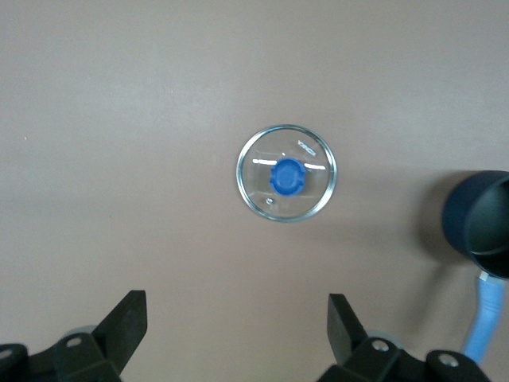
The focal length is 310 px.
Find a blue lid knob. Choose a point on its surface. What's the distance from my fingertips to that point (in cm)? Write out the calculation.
Where the fingertips would meet: pixel (237, 311), depth ≈ 16.4 cm
Blue lid knob: pixel (289, 171), depth ≈ 49.4 cm
Forward = object depth − fingertip depth = 49.4 − 16.4 = 33.0 cm
Right of the fingertips ≈ 6.2 cm
Down from the fingertips ≈ -9.9 cm
Straight-line distance = √(forward² + right² + down²) = √(33.0² + 6.2² + (-9.9)²) = 35.0 cm
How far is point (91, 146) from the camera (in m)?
0.556
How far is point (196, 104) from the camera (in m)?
0.534
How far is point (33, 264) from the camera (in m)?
0.604
